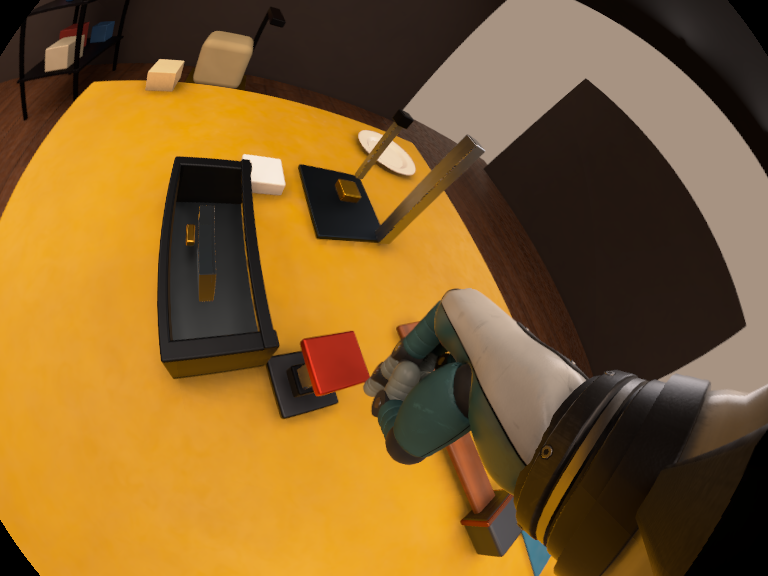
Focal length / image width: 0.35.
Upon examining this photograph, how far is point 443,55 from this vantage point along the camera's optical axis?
2.501 meters

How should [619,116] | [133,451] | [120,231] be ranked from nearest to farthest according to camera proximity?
[133,451], [120,231], [619,116]

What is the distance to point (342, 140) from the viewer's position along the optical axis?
27.24 inches

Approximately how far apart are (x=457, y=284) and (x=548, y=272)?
4543 millimetres

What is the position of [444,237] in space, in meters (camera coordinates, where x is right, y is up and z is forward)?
(0.169, 0.141, 0.733)

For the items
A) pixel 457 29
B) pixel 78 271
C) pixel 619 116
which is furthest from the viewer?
pixel 619 116

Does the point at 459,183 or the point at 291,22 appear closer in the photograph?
the point at 291,22

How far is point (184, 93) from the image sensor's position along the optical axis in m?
0.423

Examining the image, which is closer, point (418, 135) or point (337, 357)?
point (337, 357)

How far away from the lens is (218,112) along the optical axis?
0.463m

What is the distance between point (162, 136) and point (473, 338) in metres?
0.620

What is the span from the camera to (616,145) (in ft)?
9.633

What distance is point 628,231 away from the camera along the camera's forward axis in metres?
3.053

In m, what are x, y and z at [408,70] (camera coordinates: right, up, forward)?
(0.310, 2.753, 2.638)

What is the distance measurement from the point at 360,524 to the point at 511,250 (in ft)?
12.223

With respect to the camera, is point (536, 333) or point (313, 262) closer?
point (313, 262)

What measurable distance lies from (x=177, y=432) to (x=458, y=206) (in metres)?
3.212

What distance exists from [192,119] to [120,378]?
53.7 centimetres

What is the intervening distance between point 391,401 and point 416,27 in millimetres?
3628

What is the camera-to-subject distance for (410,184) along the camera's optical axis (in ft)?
2.563

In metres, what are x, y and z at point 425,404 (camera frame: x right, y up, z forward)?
(0.016, -0.044, 0.094)

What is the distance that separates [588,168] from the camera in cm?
343.9

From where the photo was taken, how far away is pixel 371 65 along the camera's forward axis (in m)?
2.450
